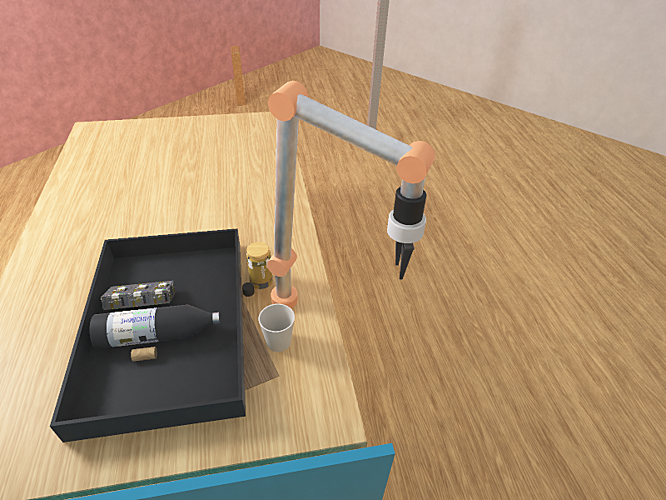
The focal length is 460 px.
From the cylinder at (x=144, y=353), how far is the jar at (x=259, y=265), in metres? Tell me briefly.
Estimated: 0.37 meters.
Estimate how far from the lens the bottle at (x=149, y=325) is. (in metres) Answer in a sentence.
Its depth is about 1.15 meters.
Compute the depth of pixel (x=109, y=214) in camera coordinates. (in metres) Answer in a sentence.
The camera is 1.60 meters from pixel (x=109, y=214).
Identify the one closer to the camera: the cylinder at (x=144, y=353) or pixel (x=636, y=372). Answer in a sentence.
The cylinder at (x=144, y=353) is closest.
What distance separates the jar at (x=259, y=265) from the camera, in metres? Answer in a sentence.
The jar at (x=259, y=265) sits about 1.29 meters away.
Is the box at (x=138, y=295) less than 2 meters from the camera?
yes
